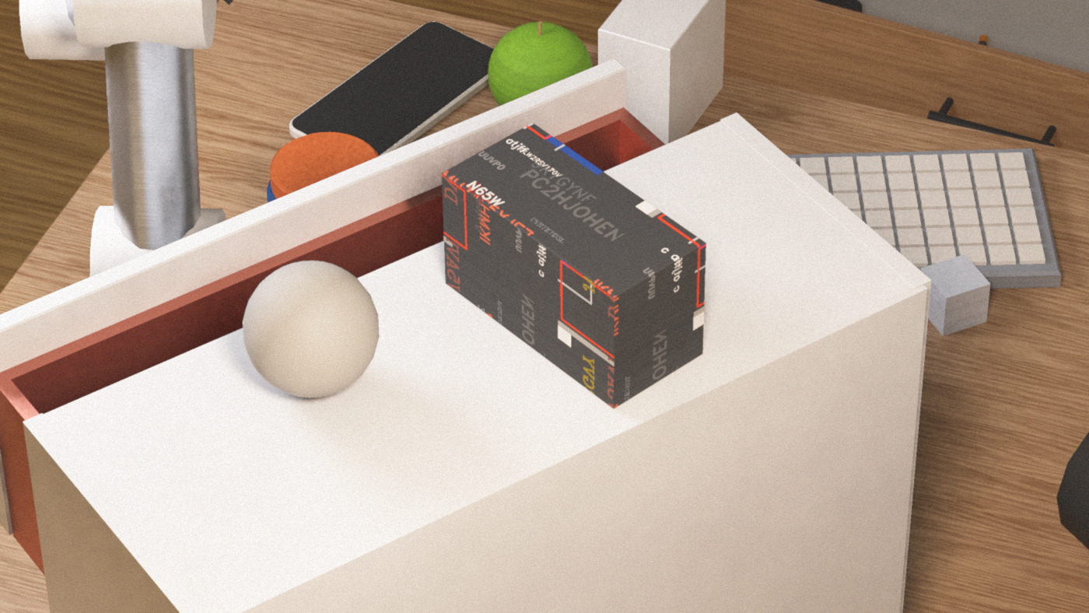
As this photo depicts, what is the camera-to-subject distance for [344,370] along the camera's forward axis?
1702mm

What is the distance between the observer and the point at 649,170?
186.6 cm

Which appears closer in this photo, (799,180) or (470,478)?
(470,478)

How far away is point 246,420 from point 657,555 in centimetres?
22.4

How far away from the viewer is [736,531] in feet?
5.958

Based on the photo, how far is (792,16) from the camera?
3.367 m

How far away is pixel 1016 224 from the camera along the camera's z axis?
2304 mm

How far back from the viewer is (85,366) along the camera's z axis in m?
1.830

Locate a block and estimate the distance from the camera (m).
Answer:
(957, 295), 2.227 m

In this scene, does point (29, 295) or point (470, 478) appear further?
point (29, 295)

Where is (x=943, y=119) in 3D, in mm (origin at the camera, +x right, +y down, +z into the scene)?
(375, -176, 3319)

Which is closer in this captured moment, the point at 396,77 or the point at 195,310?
the point at 195,310

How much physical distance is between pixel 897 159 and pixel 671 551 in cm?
62.7

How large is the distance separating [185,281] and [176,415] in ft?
0.462

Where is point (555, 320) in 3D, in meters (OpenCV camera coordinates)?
(0.006, 0.007, 1.730)

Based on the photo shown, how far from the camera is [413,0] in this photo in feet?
11.861

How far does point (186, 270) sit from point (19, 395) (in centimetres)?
11.4

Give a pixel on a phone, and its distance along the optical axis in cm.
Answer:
[402, 89], 242.8 cm

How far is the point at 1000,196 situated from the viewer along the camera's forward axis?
2323 millimetres
